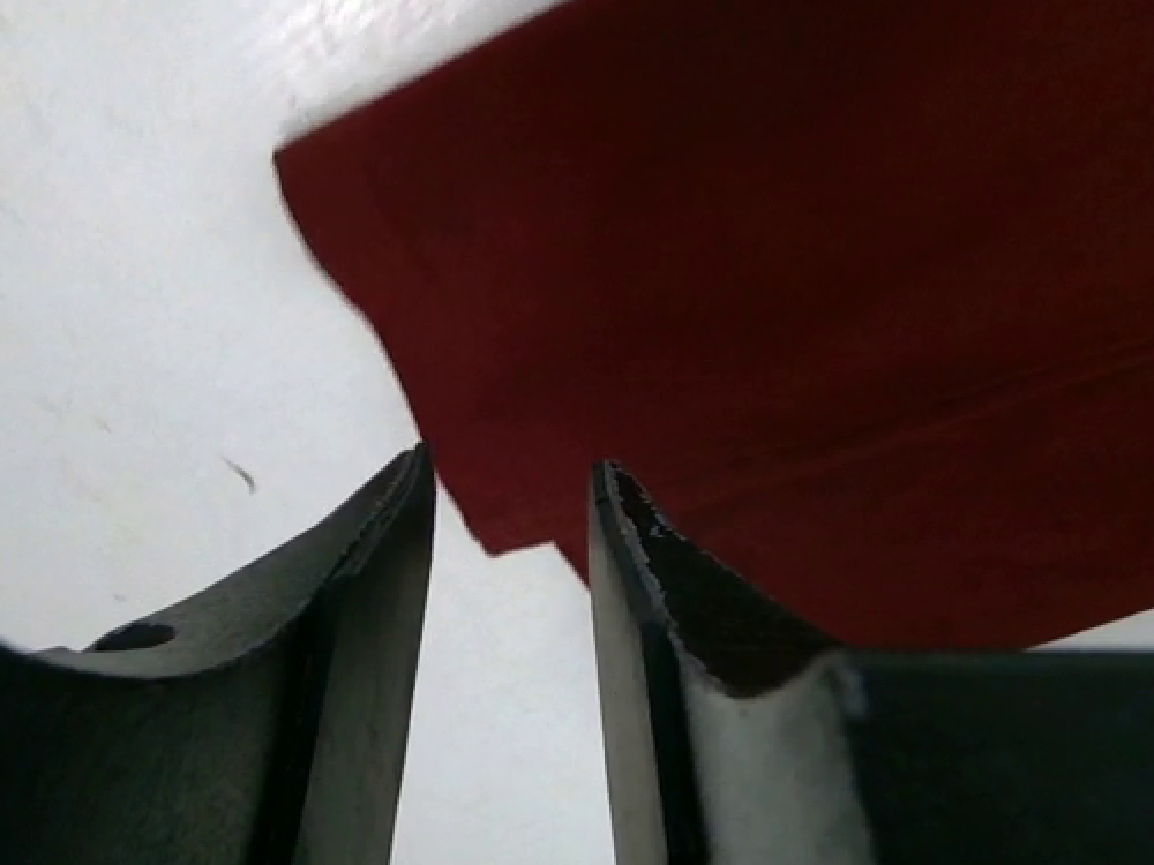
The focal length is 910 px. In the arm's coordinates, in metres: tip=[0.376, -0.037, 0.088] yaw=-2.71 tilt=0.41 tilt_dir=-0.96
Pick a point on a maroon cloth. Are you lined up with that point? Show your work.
Maroon cloth: pixel (868, 222)
Spot straight below the gripper: (548, 299)
Offset right in the picture ≈ 0.071 m
Offset up in the picture ≈ 0.022 m
Picture right, in the arm's axes = (cos(yaw), sin(yaw)) = (cos(-2.71), sin(-2.71)) = (-0.908, -0.418)
Picture up, in the arm's axes = (-sin(yaw), cos(yaw)) = (0.418, -0.908)
Move = offset right × picture right + offset up × picture up = 0.071 × (-0.908, -0.418) + 0.022 × (0.418, -0.908) = (-0.055, -0.050) m
New position = tip + move = (0.376, -0.037) + (-0.055, -0.050) = (0.321, -0.087) m
Distance to move = √((-0.055)² + (-0.050)²) = 0.074 m
Lined up (within 0.02 m)? 0.074 ≥ 0.02, so no
